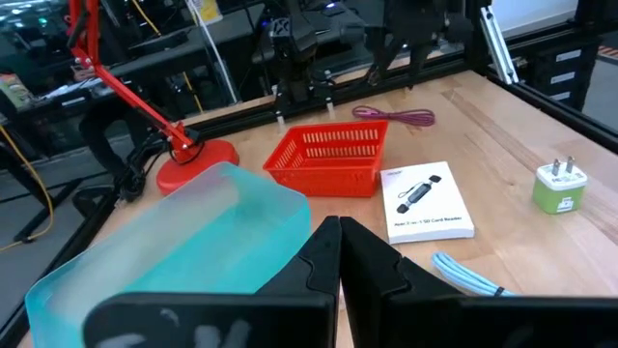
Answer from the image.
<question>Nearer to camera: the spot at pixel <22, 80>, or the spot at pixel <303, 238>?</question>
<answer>The spot at pixel <303, 238></answer>
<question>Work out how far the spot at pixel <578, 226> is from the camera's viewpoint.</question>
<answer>29.6 cm</answer>
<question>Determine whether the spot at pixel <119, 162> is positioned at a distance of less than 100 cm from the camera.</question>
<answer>No</answer>
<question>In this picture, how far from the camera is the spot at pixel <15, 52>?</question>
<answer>263.1 cm</answer>
